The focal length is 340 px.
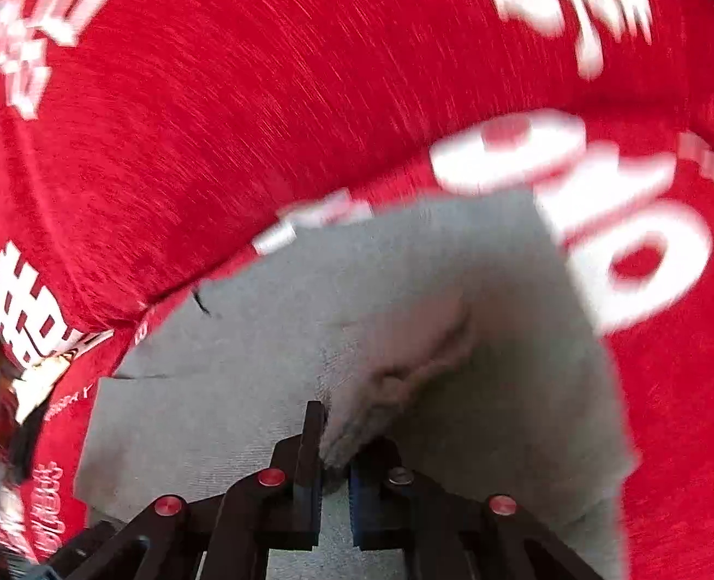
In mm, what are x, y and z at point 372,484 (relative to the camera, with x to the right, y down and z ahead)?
(5, 50, 76)

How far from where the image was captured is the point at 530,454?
92mm

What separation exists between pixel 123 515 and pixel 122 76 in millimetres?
336

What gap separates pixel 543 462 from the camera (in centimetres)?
8.8

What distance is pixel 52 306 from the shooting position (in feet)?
1.255

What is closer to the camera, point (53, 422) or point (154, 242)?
point (154, 242)

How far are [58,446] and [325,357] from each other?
1.774ft

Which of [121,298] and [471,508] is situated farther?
[121,298]

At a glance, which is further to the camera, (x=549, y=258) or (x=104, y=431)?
(x=104, y=431)

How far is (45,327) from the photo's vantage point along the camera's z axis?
1.331 ft

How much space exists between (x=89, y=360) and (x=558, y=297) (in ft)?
2.126

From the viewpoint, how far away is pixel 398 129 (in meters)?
0.223

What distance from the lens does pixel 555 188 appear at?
17.8 cm

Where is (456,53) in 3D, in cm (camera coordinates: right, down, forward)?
(6.7, -15.6, 17.4)

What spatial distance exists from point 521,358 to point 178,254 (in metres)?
0.311

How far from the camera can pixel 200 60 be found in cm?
17.8

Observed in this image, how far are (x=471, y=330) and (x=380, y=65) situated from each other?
6.81 inches

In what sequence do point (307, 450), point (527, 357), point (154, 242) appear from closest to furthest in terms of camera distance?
point (307, 450)
point (527, 357)
point (154, 242)

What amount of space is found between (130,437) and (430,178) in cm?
30.4

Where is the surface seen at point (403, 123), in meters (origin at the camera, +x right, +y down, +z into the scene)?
(0.034, -0.120, 0.218)

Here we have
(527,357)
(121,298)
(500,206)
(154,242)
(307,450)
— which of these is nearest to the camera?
(307,450)

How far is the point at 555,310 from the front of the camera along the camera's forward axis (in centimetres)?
11.9

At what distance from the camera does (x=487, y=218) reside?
166mm
